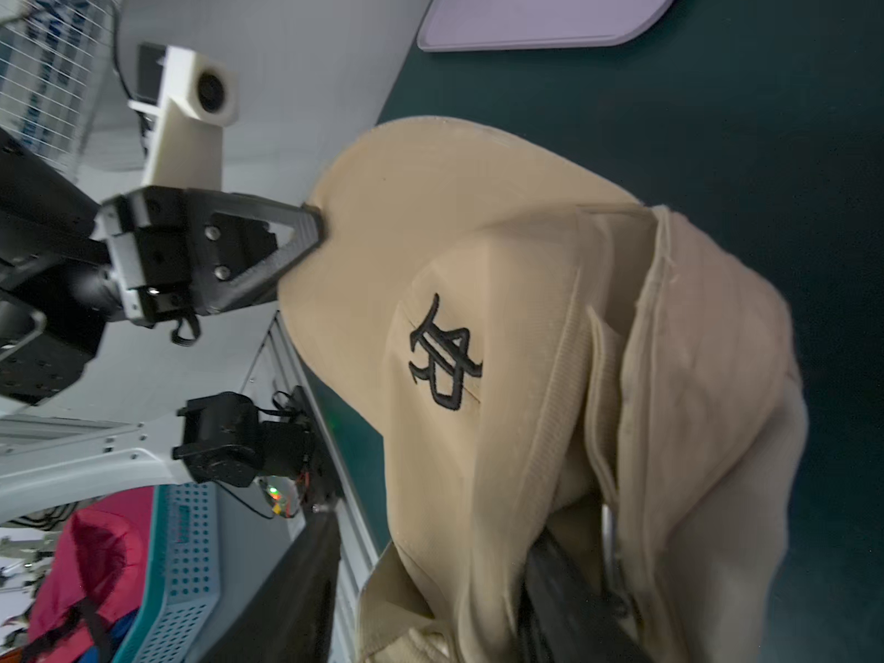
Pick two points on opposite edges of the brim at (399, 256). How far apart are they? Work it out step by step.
True size ~ 16.2 cm
Edge pixels: (296, 347), (529, 143)
Size in the image = sqrt((529 - 296)**2 + (347 - 143)**2) = 310 px
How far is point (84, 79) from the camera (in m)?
0.382
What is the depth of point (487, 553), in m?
0.077
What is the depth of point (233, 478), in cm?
39.7
